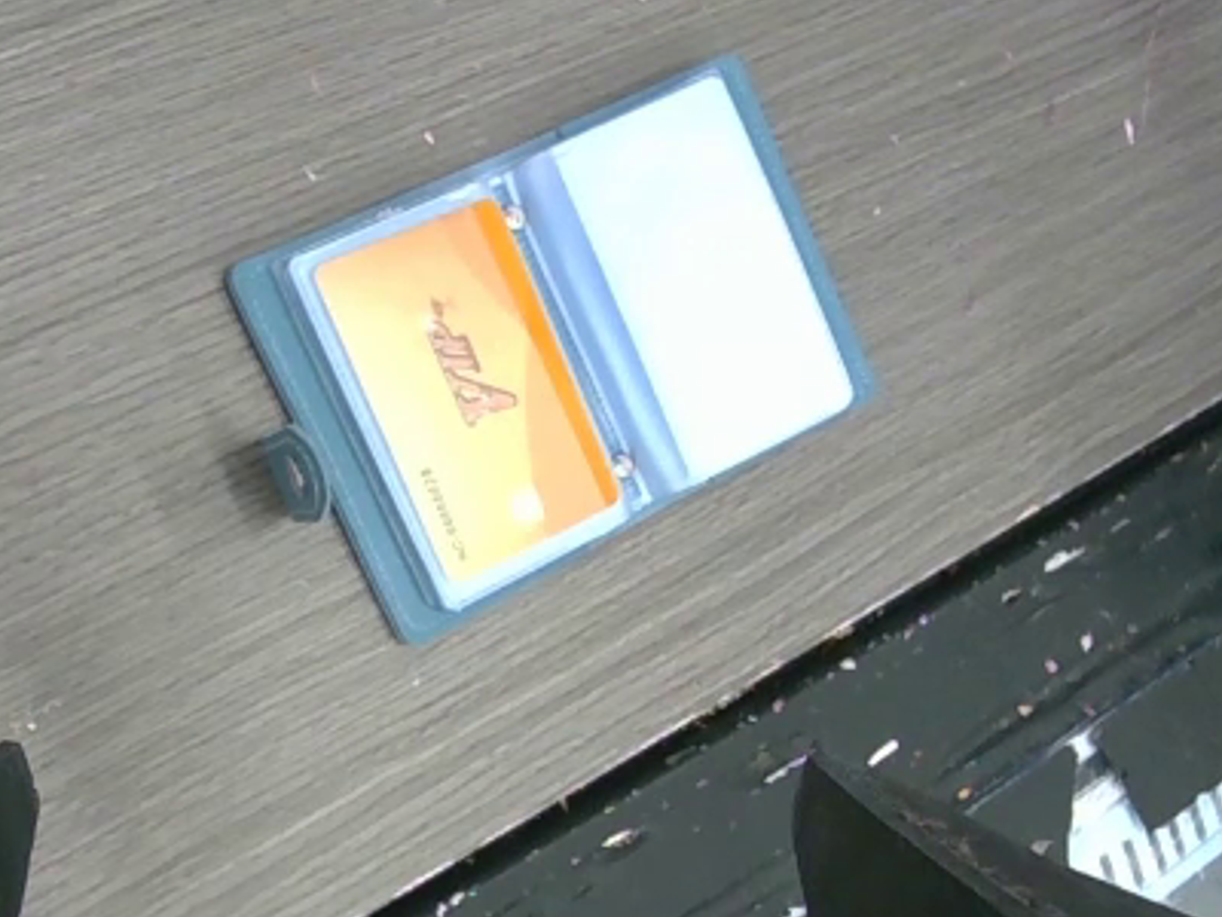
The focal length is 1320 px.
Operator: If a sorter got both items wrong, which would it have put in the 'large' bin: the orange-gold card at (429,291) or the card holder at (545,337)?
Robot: the orange-gold card
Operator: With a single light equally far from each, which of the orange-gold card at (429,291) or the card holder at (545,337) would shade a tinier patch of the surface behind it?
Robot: the orange-gold card
